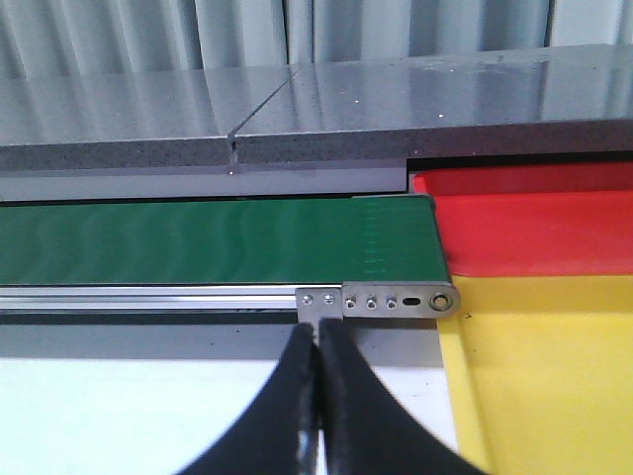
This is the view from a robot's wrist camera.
By my estimate, pixel [615, 371] is 33.8 centimeters from the camera.
The distance between the camera and pixel [446, 131] comes out to 58.0 centimeters.
Between pixel [389, 342] and pixel [599, 125], the nearer to the camera turns out to be pixel [389, 342].
How much farther pixel [230, 321] is than pixel [402, 430] from the camera: 36.2 centimeters.
Along the camera's viewing axis, pixel [496, 130] is 57.1 centimeters out.
